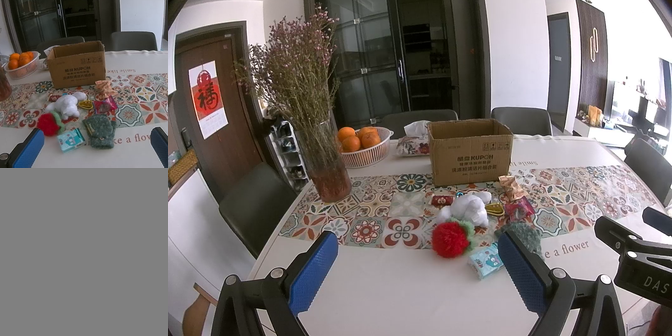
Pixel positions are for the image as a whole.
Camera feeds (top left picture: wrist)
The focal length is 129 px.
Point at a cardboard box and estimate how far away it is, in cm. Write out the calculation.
Location: (77, 64)
Endpoints: (48, 68), (104, 61)
Span in the image = sqrt((104 - 48)**2 + (68 - 61)**2) = 56 px
Real span ~ 22.9 cm
Distance = focal length * real span / span in the image = 129 * 22.9 / 56 = 52.8 cm
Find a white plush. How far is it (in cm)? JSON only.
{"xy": [67, 104], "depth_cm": 40.4}
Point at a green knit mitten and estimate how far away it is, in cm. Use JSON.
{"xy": [101, 133], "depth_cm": 34.2}
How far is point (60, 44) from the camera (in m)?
0.84
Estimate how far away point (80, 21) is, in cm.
301.8
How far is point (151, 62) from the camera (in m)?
0.69
